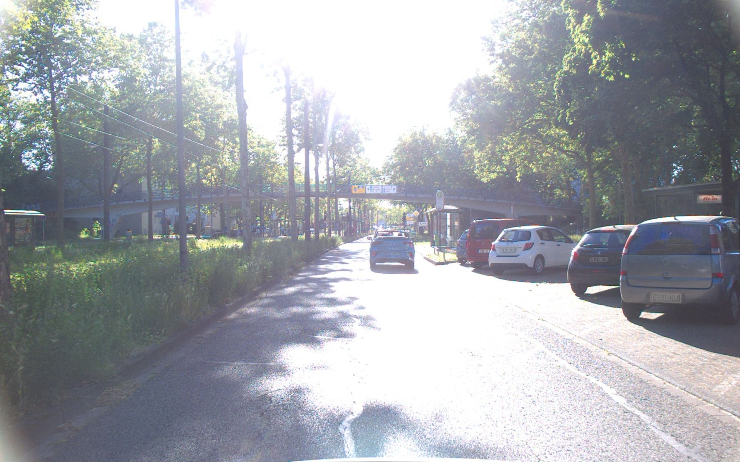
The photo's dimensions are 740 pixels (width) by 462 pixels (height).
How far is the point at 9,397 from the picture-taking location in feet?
14.5

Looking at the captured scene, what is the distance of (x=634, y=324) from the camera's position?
32.2 feet

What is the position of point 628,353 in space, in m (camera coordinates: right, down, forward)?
(3.17, 1.52, 7.84)

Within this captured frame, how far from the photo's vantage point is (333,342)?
8.57 m

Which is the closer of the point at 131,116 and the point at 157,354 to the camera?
the point at 157,354

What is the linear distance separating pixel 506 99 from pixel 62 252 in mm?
24345

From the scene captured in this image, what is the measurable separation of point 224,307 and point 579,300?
7181 millimetres

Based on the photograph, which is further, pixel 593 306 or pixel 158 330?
pixel 593 306

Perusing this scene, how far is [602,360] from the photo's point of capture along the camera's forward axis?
7.55 m

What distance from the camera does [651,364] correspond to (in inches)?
281

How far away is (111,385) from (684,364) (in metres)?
6.07

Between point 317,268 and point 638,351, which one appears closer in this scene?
point 638,351

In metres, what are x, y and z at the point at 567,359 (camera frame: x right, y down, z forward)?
(2.34, 1.54, 7.61)

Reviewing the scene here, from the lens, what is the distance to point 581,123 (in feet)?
73.9

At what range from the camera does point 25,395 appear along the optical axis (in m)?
4.81

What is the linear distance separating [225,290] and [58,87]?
24.0m

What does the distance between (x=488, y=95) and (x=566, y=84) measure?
1653 centimetres

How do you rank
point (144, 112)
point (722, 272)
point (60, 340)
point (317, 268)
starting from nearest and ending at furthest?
point (60, 340) < point (722, 272) < point (317, 268) < point (144, 112)

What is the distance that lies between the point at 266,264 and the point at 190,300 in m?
6.61

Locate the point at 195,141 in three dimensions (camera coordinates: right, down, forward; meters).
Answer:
(-13.65, -6.19, 46.96)

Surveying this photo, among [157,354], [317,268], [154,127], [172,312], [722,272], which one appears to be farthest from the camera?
[154,127]

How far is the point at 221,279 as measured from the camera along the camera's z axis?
11484 mm

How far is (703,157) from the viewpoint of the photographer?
95.7 ft
